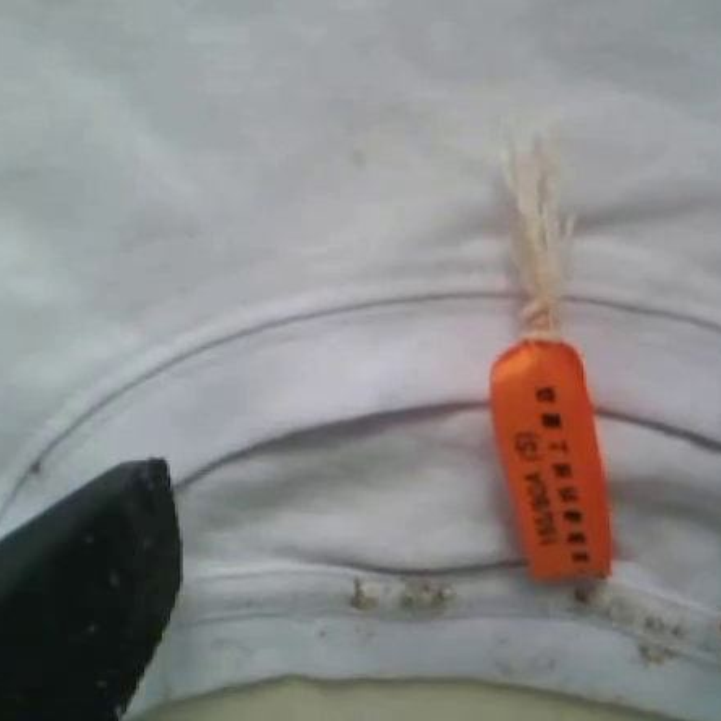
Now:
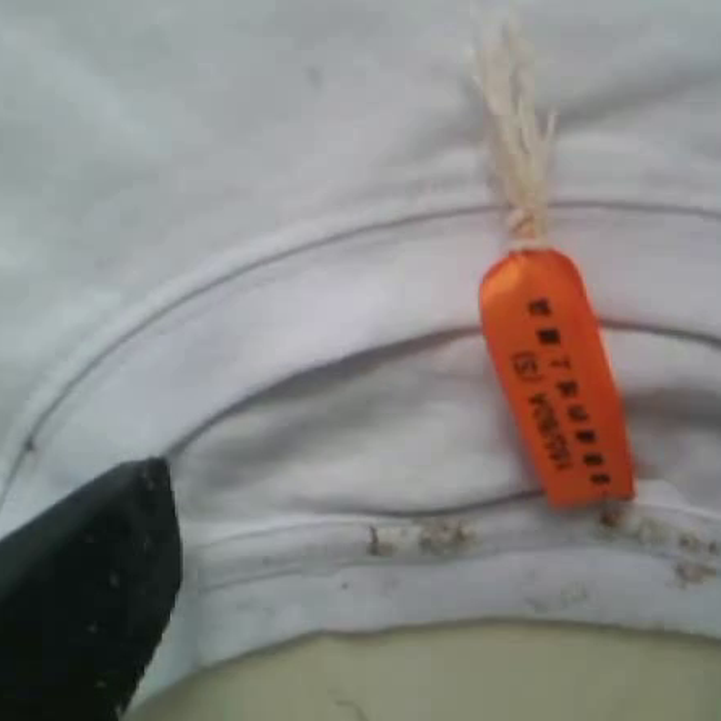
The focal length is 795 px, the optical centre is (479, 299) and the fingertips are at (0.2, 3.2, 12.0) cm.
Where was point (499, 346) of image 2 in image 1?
[504, 425]
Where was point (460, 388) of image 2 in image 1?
[456, 457]
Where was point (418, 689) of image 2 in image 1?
out of view
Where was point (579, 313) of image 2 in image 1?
[579, 402]
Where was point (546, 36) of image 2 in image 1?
[574, 149]
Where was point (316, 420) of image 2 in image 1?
[317, 474]
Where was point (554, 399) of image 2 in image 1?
[549, 478]
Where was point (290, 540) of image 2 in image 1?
[277, 585]
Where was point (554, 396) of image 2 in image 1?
[549, 475]
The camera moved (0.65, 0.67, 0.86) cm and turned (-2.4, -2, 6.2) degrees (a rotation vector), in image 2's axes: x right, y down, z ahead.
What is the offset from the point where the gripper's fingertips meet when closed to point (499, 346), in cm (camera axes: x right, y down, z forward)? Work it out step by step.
Same point in image 1: (504, 425)
Lens distortion: small
Without the rotation = (504, 425) rotated by (2.4, 2, -6.2) degrees = (543, 386)
Parallax in x = 543 - 499 = 44 px
Pixels from centre = 543 - 479 = 64 px
Depth = (focal length · move right - pixels from centre · move ahead) / parallax = (795 · 0.65 - 64 · 0.86) / 44 = (516.75 - 55.04) / 44 = 461.71 / 44 = 10.5 cm
Right of the camera = (x - centre x) · depth / focal length = (499 - 479) · 10.5 / 795 = 0.3 cm
Down from the camera = (y - centre y) · depth / focal length = (346 - 299) · 10.5 / 795 = 0.6 cm
Offset = (right, down, depth) - fingertips = (0.3, 0.6, 10.5) - (0.2, 3.2, 12.0) = (0.1, -2.6, -1.5) cm
Between the fingers? no
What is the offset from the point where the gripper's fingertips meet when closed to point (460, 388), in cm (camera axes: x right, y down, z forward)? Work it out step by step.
Same point in image 1: (456, 457)
Lens distortion: small
Without the rotation = (456, 457) rotated by (2.4, 2, -6.2) degrees = (499, 423)
Parallax in x = 499 - 460 = 39 px
Pixels from centre = 499 - 479 = 20 px
Depth = (focal length · move right - pixels from centre · move ahead) / parallax = (795 · 0.65 - 20 · 0.86) / 39 = (516.75 - 17.2) / 39 = 499.55 / 39 = 12.8 cm
Right of the camera = (x - centre x) · depth / focal length = (460 - 479) · 12.8 / 795 = -0.3 cm
Down from the camera = (y - centre y) · depth / focal length = (388 - 299) · 12.8 / 795 = 1.4 cm
Offset = (right, down, depth) - fingertips = (-0.3, 1.4, 12.8) - (0.2, 3.2, 12.0) = (-0.5, -1.8, 0.8) cm
Between the fingers? maybe
